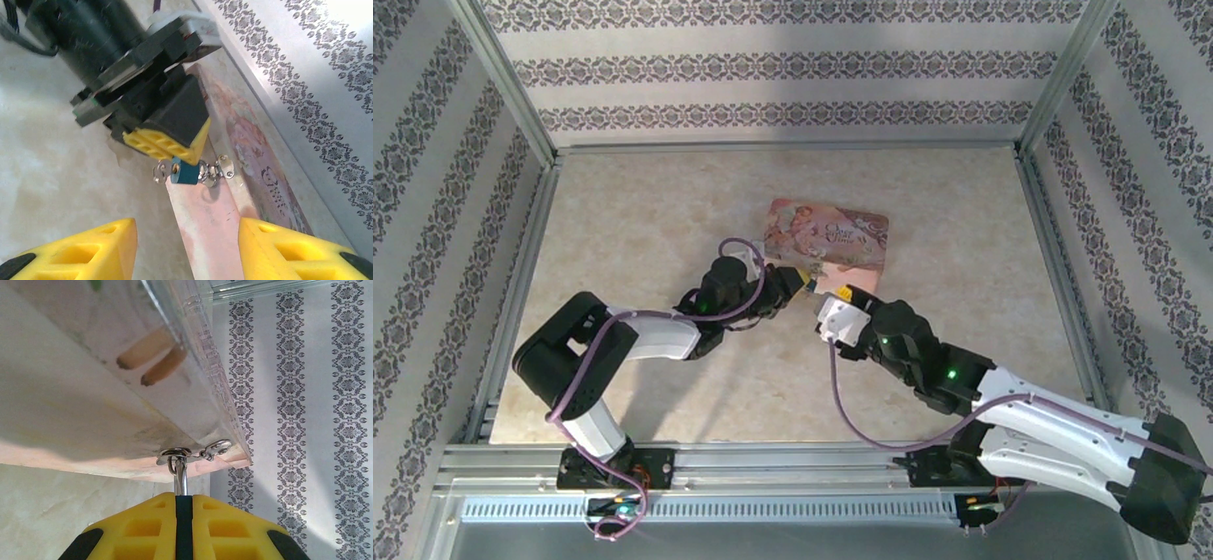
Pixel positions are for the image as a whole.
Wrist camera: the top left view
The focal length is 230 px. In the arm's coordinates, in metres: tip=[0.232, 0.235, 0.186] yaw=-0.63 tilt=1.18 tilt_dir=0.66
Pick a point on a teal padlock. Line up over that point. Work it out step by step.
Teal padlock: pixel (185, 171)
Going straight down, the gripper lands at: (81, 275)
Gap right in the image ≈ 0.036 m
Gap up in the image ≈ 0.066 m
Image right, in the arm's axes = (cos(yaw), sin(yaw)) = (cos(-0.63), sin(-0.63)) = (0.808, -0.589)
Image up, in the arm's axes = (-sin(yaw), cos(yaw)) = (0.589, 0.808)
Move = gap right × image right + gap up × image up = 0.036 × (0.808, -0.589) + 0.066 × (0.589, 0.808) = (0.068, 0.032) m
Target = tip + move = (0.232, 0.235) + (0.068, 0.032) = (0.300, 0.267) m
Distance to move = √(0.068² + 0.032²) = 0.075 m
Lined up before moving (within 0.02 m)? 0.075 ≥ 0.02, so no
